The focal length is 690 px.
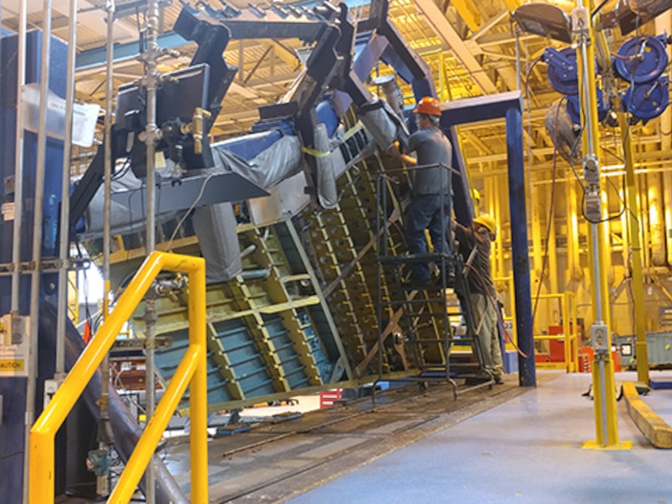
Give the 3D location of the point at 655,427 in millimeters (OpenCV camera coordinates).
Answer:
(2089, 1148, 4444)

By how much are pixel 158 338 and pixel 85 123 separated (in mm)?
1288

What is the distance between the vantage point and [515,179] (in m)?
8.73

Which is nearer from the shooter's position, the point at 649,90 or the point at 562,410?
the point at 562,410

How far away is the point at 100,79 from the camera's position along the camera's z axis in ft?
49.9

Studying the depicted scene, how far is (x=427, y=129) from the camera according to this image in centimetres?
816

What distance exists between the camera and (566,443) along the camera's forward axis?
4692mm

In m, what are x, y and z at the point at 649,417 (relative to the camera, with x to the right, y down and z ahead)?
(2.26, 1.20, 4.91)

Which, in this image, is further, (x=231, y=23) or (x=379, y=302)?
(x=379, y=302)

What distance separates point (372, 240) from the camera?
823 centimetres

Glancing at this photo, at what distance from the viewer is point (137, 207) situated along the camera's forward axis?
185 inches

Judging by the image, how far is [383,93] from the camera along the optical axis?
842cm

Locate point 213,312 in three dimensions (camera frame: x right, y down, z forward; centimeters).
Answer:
(-114, 57, 649)

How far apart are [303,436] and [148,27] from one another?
3451 mm

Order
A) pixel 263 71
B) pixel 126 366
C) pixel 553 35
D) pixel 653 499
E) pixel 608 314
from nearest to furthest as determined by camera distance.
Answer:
pixel 653 499
pixel 608 314
pixel 553 35
pixel 126 366
pixel 263 71

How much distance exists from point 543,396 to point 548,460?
3.68 metres

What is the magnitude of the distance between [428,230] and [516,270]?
4.00 ft

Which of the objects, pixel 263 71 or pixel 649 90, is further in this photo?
pixel 263 71

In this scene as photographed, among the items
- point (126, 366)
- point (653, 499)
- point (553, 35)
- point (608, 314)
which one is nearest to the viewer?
point (653, 499)

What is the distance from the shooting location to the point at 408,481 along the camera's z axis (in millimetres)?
3698

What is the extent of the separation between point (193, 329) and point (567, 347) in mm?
9800

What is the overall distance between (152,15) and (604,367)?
3.46 metres

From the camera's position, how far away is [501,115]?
919 cm
